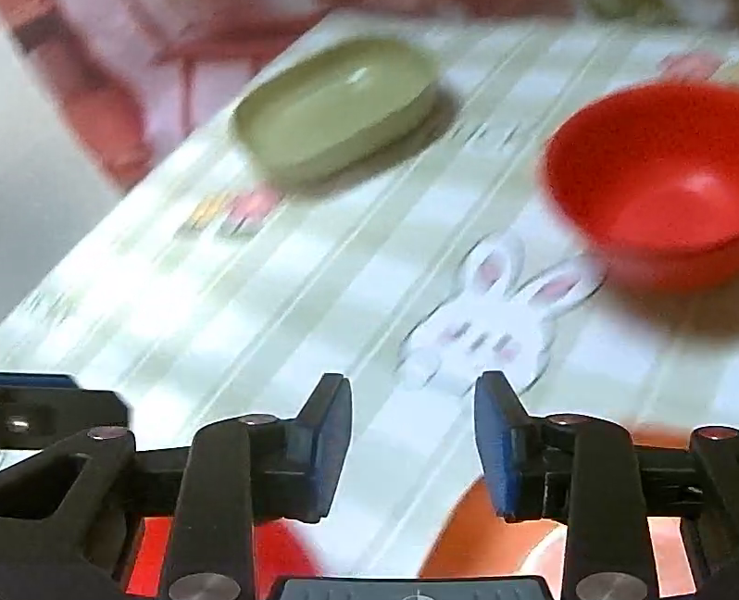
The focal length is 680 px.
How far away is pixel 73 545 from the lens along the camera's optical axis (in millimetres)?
65

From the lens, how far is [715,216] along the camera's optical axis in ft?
0.972

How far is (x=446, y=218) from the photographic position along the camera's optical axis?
0.384 m

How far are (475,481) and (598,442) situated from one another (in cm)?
17.8

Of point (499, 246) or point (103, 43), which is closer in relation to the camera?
point (499, 246)

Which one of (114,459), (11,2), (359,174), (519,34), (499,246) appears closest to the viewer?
(114,459)

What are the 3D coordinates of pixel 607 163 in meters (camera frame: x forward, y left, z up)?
(0.320, -0.116, 0.065)

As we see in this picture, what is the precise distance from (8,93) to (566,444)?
123.2cm

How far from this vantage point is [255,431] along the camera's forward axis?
3.85 inches

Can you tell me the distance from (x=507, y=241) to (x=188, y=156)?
0.313 metres

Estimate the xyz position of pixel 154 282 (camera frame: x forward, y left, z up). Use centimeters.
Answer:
(44.9, 14.3, 1.0)

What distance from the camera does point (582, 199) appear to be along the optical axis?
1.013 ft

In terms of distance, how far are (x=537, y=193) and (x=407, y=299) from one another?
0.094 meters

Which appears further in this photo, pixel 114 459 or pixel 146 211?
pixel 146 211

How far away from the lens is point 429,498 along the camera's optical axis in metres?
0.274

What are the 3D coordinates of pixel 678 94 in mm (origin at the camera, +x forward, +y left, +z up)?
(302, -149, 97)

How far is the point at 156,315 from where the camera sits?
16.73 inches

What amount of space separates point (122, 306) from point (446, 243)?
22.3 centimetres

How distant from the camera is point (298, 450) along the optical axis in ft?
0.328

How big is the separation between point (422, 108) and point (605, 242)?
20.7 centimetres

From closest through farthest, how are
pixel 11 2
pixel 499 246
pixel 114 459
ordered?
pixel 114 459, pixel 499 246, pixel 11 2

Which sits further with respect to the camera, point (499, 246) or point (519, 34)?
point (519, 34)

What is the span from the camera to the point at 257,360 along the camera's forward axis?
365mm
